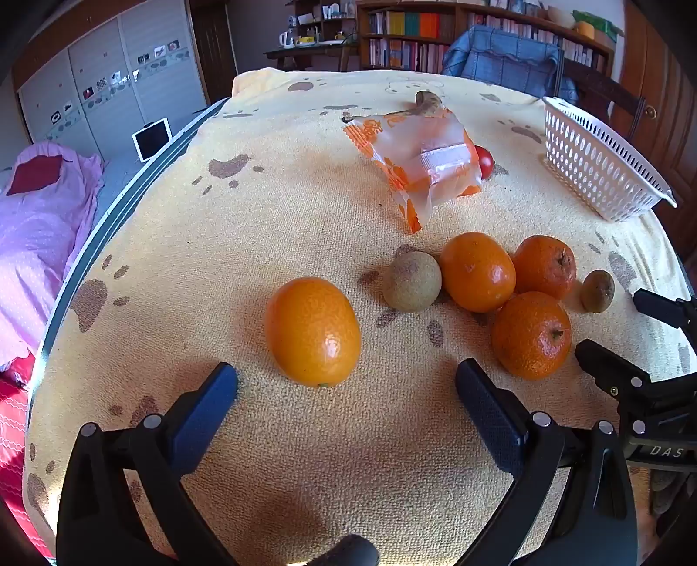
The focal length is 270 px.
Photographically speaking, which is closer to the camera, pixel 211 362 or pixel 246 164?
pixel 211 362

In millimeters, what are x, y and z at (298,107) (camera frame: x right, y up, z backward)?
(-62, 236, -291)

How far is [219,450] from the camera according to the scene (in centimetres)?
9.0

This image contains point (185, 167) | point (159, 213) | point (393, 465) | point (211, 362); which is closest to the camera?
point (393, 465)

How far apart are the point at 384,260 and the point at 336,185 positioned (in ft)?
0.253

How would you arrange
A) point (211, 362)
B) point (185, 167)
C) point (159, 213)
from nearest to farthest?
1. point (211, 362)
2. point (159, 213)
3. point (185, 167)

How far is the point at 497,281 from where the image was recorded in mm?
103

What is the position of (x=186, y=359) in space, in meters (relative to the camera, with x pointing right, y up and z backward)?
(-0.080, -0.036, -0.114)

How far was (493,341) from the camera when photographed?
10.6 cm

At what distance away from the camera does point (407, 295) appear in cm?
11.6

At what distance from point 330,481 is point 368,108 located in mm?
344

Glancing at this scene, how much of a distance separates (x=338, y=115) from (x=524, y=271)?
0.814 ft

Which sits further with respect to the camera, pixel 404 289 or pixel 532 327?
pixel 404 289

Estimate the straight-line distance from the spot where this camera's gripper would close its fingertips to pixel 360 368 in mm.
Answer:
19

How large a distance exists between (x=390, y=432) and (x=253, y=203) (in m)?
0.169

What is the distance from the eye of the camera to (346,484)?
0.084 metres

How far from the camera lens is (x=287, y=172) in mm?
201

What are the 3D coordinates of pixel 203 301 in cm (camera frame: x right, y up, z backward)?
(-8.0, -0.8, -13.5)

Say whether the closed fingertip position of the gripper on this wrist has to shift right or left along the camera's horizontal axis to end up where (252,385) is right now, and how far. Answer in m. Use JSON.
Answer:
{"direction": "left", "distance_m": 0.041}

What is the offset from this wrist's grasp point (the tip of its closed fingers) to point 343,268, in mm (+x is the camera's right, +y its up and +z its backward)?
(-1, 45, -14)

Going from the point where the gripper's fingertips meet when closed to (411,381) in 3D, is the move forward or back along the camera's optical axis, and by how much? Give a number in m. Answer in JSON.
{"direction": "back", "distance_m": 0.022}

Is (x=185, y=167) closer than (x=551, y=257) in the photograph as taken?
No

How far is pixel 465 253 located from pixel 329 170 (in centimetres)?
13.5

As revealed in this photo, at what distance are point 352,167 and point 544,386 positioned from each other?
199mm

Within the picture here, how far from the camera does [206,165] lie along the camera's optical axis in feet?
0.712

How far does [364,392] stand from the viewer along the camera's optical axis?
106 mm

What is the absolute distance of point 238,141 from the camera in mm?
239
